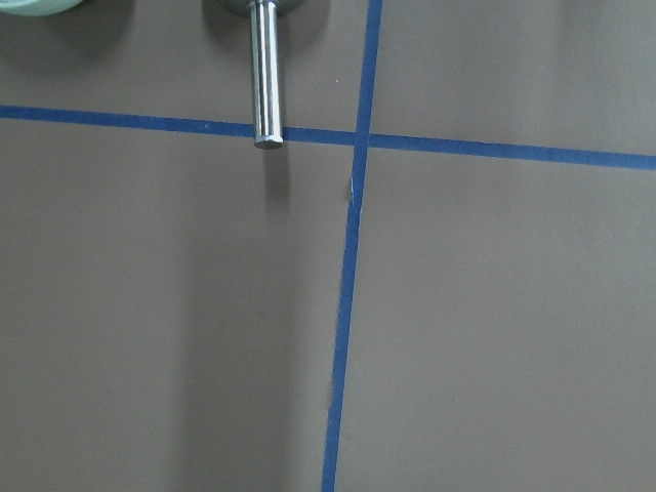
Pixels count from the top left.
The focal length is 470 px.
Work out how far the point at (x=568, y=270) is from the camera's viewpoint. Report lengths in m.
approx. 0.349 m
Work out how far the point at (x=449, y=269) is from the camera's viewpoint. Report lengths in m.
approx. 0.355 m
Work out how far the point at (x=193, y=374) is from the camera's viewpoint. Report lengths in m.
approx. 0.370 m
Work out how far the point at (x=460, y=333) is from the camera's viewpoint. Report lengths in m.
approx. 0.355 m
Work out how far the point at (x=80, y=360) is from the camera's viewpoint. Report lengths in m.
approx. 0.375 m
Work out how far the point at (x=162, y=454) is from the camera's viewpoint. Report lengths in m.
approx. 0.373 m
